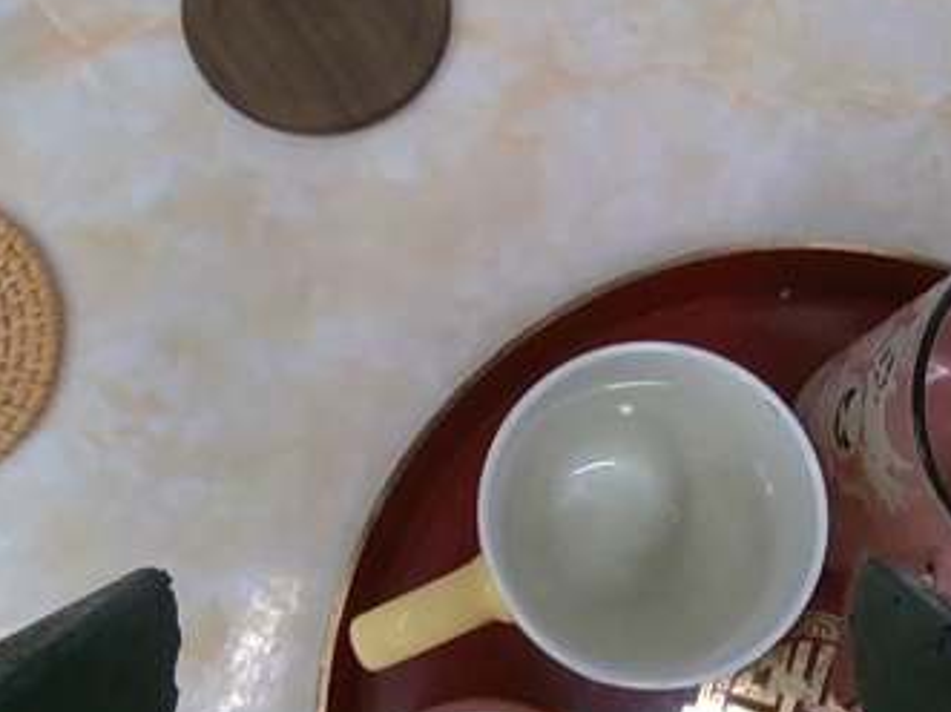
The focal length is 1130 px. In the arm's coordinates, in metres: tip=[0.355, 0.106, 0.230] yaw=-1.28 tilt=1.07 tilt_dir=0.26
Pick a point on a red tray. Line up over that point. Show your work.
Red tray: at (380, 575)
Going straight down, the gripper lands at: (491, 623)
Gap right in the picture ≈ -0.031 m
Gap up in the picture ≈ 0.018 m
Picture right, in the arm's axes = (cos(yaw), sin(yaw)) = (cos(-1.28), sin(-1.28)) = (0.287, -0.958)
Picture up, in the arm's axes = (-sin(yaw), cos(yaw)) = (0.958, 0.287)
Move = gap right × picture right + gap up × picture up = -0.031 × (0.287, -0.958) + 0.018 × (0.958, 0.287) = (0.008, 0.035) m
New position = tip + move = (0.355, 0.106) + (0.008, 0.035) = (0.363, 0.141) m
Distance to move = √(0.008² + 0.035²) = 0.036 m
Lined up before the move (within 0.02 m)? 0.036 ≥ 0.02, so no
